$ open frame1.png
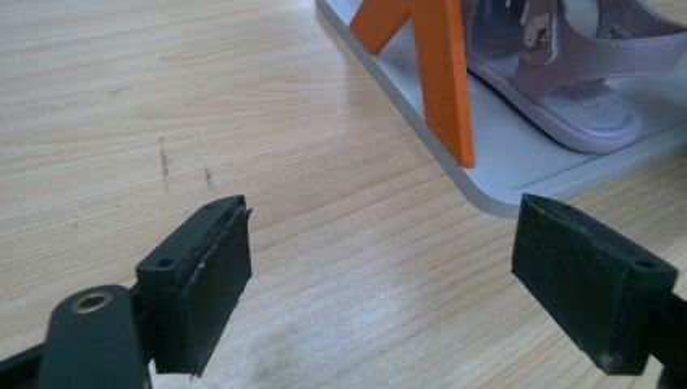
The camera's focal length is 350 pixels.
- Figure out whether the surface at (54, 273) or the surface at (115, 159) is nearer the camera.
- the surface at (54, 273)
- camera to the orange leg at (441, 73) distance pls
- approx. 171 millimetres
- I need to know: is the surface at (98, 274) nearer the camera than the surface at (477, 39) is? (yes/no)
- yes
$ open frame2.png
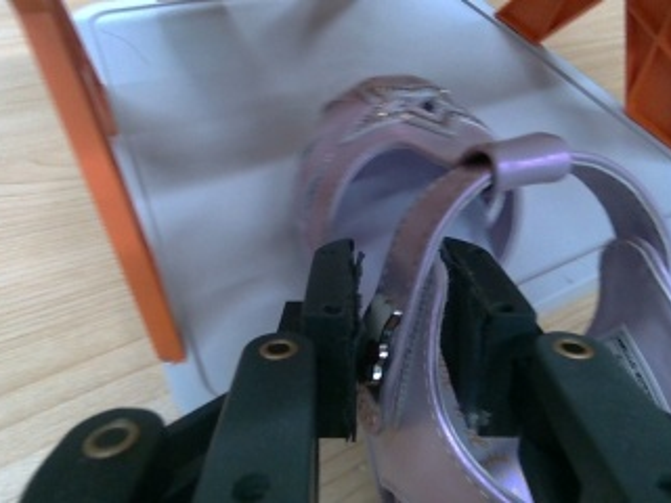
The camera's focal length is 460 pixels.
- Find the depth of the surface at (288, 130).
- approx. 203 millimetres
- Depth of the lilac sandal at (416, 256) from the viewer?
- approx. 75 millimetres
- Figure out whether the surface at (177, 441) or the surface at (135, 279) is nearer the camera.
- the surface at (177, 441)
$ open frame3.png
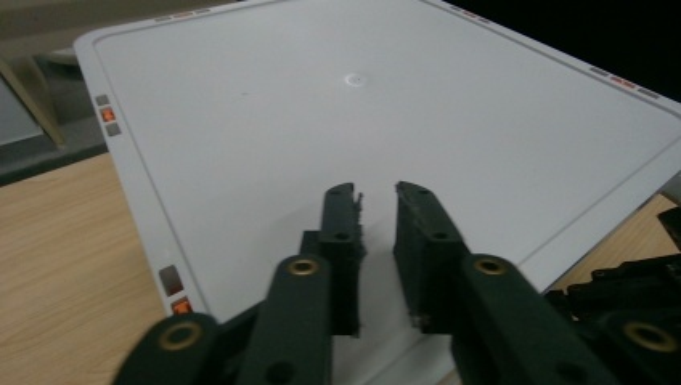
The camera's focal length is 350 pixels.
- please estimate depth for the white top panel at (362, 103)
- approx. 171 millimetres
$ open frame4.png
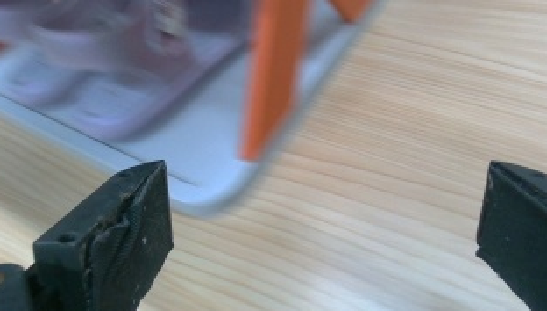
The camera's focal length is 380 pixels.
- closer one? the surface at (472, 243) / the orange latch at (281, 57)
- the surface at (472, 243)
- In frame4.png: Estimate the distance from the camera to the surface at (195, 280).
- approx. 154 millimetres
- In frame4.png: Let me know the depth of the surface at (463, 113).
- approx. 176 millimetres
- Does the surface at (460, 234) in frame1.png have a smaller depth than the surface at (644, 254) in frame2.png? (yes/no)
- no
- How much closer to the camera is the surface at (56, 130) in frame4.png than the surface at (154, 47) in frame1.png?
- 37 millimetres
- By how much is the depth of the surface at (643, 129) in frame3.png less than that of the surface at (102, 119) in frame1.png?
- 45 millimetres
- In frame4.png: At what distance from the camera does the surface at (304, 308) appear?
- approx. 138 millimetres
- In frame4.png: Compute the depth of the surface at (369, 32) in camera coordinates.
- approx. 229 millimetres
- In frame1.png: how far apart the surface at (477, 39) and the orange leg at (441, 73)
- approx. 86 millimetres
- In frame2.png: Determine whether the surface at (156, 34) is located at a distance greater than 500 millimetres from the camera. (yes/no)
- no
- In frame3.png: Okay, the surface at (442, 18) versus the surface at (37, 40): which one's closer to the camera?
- the surface at (442, 18)
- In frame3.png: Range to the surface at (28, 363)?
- approx. 237 millimetres
